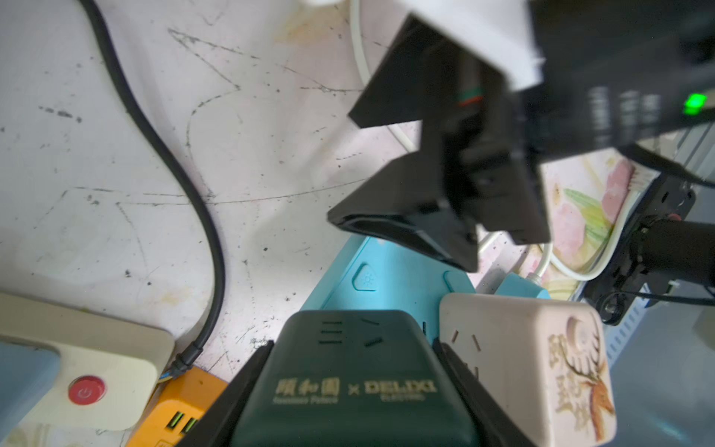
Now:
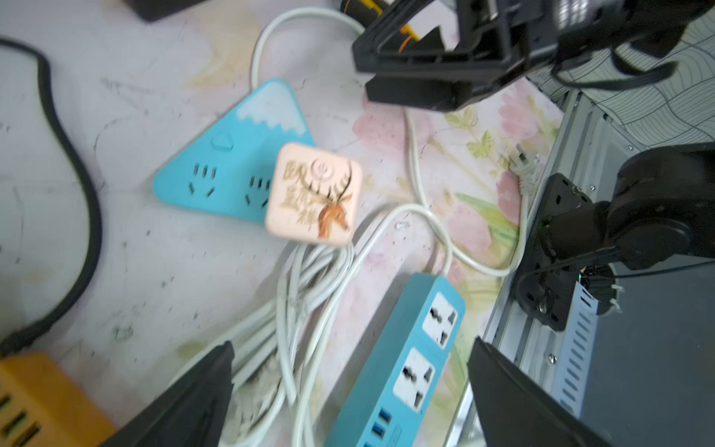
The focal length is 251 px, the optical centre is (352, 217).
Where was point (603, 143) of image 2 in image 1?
out of view
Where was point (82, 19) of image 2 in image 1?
out of view
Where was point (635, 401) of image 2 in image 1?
[644, 372]
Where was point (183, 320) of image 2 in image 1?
hidden
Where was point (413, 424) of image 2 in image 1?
hidden
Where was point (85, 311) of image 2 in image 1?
[224, 327]
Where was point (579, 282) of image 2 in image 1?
[646, 283]
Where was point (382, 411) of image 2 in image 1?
hidden
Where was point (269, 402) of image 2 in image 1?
hidden
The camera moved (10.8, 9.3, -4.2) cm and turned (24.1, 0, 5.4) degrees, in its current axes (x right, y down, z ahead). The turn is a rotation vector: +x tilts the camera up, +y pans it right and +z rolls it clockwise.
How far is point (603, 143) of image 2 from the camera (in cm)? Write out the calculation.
Same point in image 1: out of view, so can't triangulate
Estimated depth ≈ 42.4 cm
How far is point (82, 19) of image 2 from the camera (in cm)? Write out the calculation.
Same point in image 1: out of view, so can't triangulate
Estimated depth ≈ 24.0 cm
